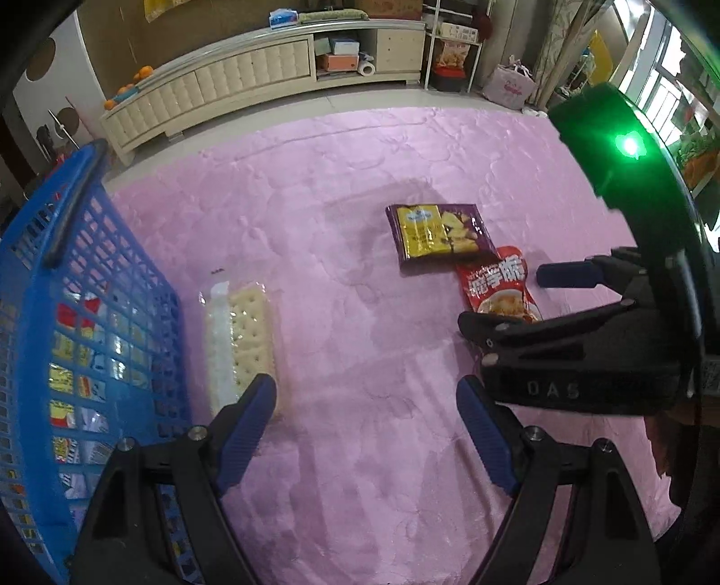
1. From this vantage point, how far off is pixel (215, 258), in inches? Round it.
7
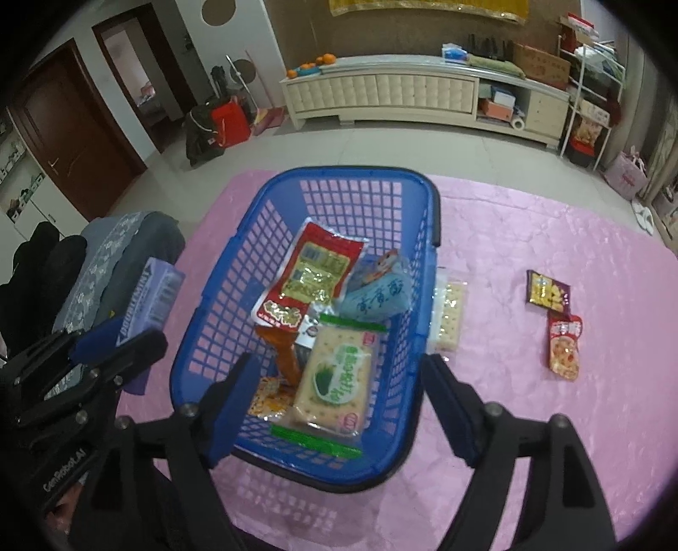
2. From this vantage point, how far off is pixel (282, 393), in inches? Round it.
10
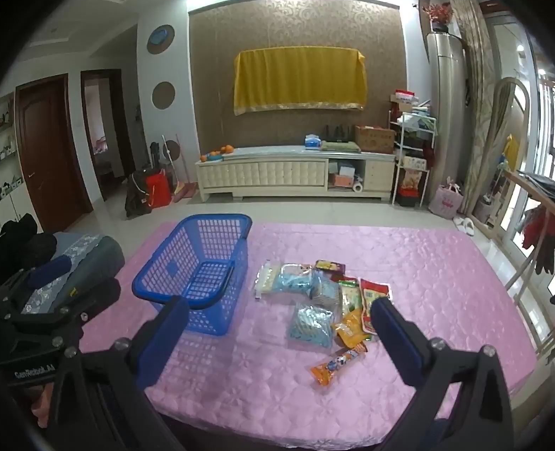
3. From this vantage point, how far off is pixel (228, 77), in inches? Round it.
65
